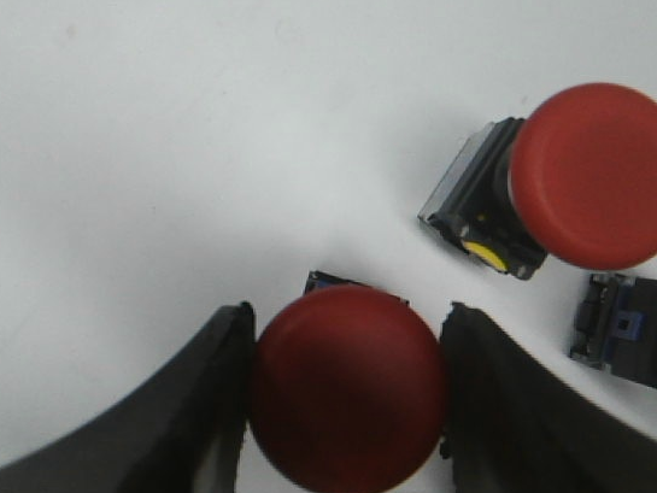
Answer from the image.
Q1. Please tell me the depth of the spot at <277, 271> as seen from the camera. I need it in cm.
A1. 18.5 cm

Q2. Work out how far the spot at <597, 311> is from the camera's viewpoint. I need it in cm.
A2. 18.5 cm

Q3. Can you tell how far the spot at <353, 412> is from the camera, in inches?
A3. 4.4 in

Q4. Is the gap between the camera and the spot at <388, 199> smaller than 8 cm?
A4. No

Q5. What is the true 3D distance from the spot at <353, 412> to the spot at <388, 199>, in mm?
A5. 91 mm

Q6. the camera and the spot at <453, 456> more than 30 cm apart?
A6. No

